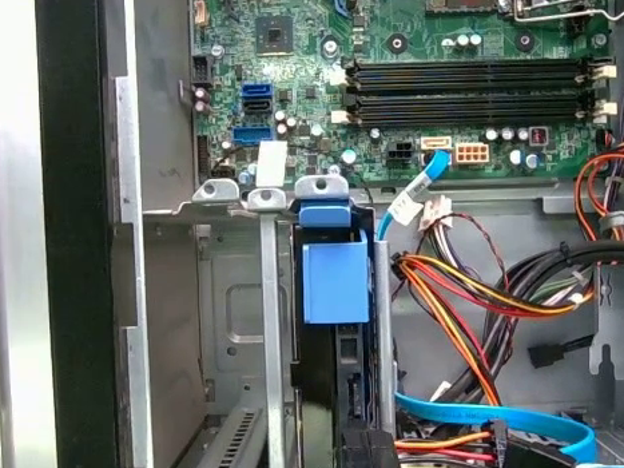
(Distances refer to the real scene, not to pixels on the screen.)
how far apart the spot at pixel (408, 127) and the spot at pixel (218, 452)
In the real scene, the spot at pixel (408, 127) and the spot at pixel (218, 452) are separated by 8.0 inches, point to point.
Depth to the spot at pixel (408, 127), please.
The spot at pixel (408, 127) lies at roughly 12.2 inches from the camera.
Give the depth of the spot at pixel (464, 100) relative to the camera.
From the lens, the spot at pixel (464, 100) is about 11.9 inches away.
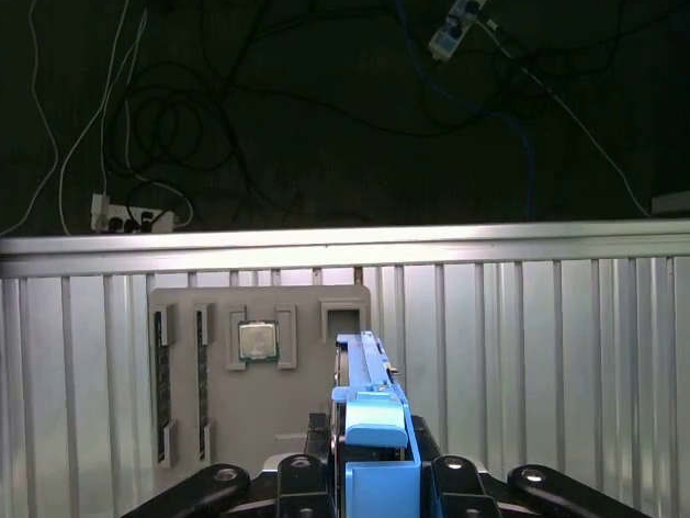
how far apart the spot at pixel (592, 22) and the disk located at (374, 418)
In the real scene, the spot at pixel (592, 22) and the disk located at (374, 418) are separated by 61.3 inches, point to point.
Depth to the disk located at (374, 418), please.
The disk located at (374, 418) lies at roughly 5.0 inches from the camera.
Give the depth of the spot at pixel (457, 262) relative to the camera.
From the lens, the spot at pixel (457, 262) is about 16.9 inches away.
